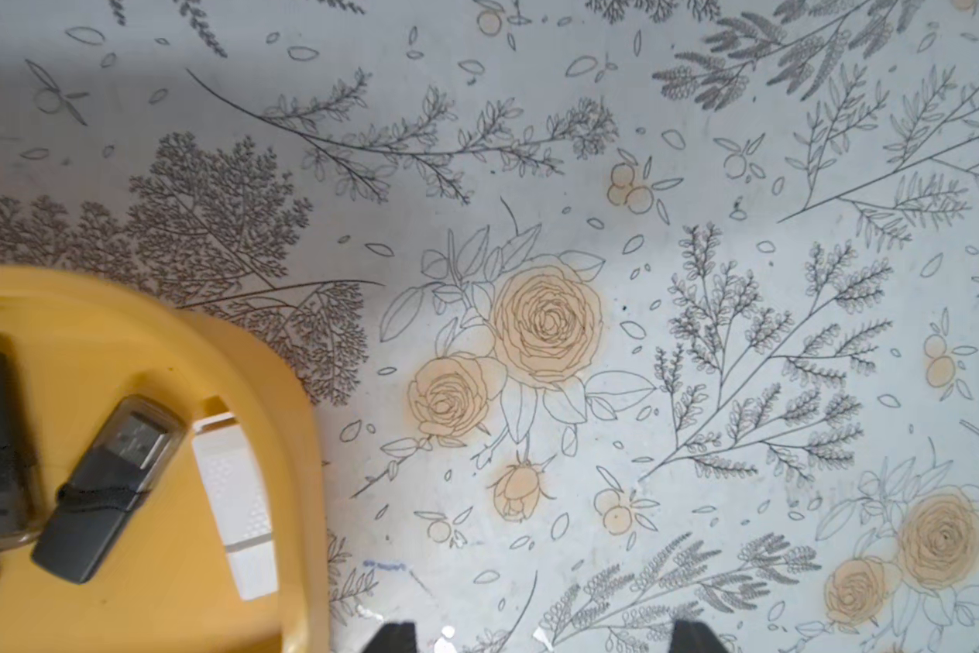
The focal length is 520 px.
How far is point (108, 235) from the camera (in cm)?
15.8
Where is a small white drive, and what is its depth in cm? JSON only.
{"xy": [221, 448], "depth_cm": 15.9}
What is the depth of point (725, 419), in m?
0.194
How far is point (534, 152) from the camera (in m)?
0.174
